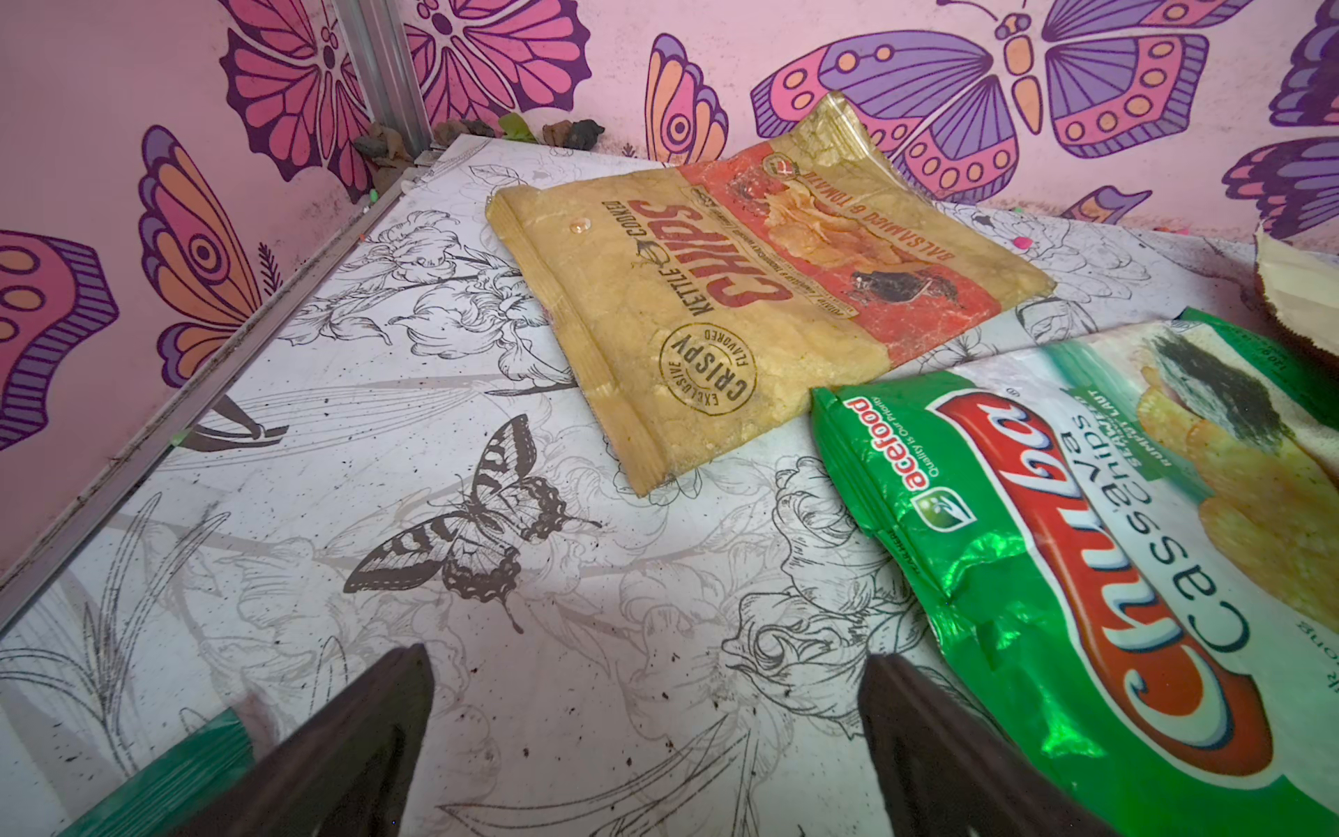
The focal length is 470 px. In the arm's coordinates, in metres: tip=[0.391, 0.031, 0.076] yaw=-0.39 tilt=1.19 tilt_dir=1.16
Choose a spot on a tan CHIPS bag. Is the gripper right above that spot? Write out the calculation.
Tan CHIPS bag: at (764, 274)
Where the gripper would land: (635, 738)
Offset right in the image ≈ 0.067 m
Offset up in the image ≈ 0.202 m
Image right, in the arm's axes = (cos(yaw), sin(yaw)) = (cos(-0.39), sin(-0.39)) = (0.925, -0.380)
Image up, in the arm's axes = (-sin(yaw), cos(yaw)) = (0.380, 0.925)
Move = offset right × image right + offset up × image up = 0.067 × (0.925, -0.380) + 0.202 × (0.380, 0.925) = (0.139, 0.161) m
Target = tip + move = (0.391, 0.031) + (0.139, 0.161) = (0.530, 0.192) m
Length of the move = √(0.139² + 0.161²) = 0.213 m
Lined up (within 0.02 m)? 0.213 ≥ 0.02, so no
